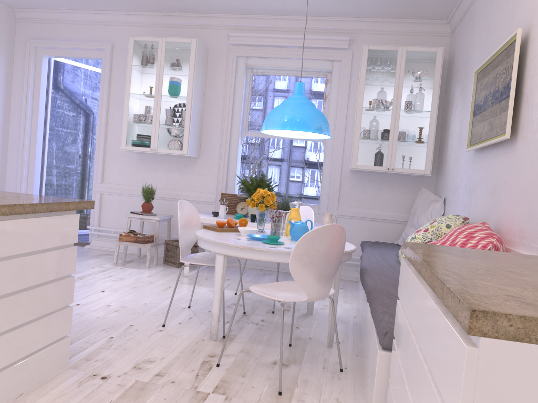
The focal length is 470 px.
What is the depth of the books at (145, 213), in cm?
527.2
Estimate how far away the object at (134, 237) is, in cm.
503.4
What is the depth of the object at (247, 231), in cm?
333.4
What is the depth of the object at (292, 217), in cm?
349.3
